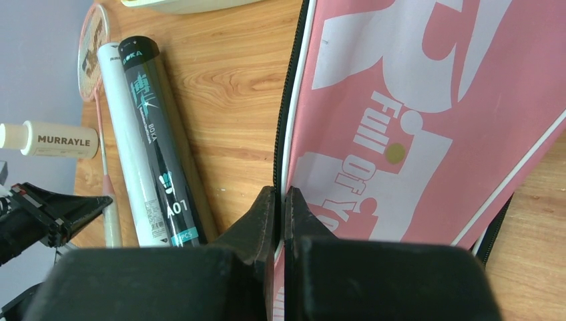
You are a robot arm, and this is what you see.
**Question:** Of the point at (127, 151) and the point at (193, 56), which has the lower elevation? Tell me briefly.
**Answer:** It's the point at (193, 56).

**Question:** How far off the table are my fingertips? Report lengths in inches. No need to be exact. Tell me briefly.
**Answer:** The drop is 7 inches.

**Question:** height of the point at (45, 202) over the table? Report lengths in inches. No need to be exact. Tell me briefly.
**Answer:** Its height is 5 inches.

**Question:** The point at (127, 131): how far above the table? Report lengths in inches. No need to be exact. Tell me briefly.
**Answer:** Its height is 2 inches.

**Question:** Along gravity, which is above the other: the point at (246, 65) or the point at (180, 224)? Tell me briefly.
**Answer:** It's the point at (180, 224).

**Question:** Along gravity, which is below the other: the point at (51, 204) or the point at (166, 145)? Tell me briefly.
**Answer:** It's the point at (166, 145).

